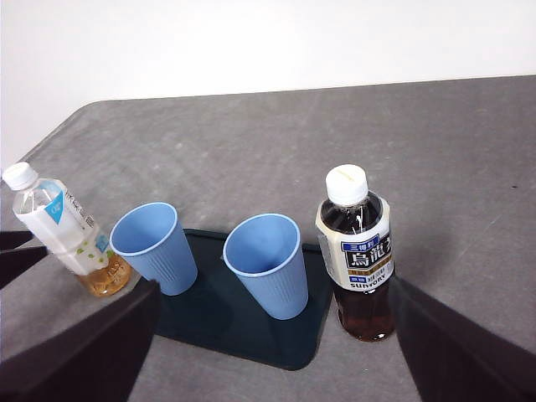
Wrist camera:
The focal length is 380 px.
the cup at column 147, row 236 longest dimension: 12 cm
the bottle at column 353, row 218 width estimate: 6 cm
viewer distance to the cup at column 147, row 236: 49 cm
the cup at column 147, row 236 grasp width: 7 cm
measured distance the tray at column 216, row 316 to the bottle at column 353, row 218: 25 cm
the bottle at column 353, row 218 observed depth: 29 cm
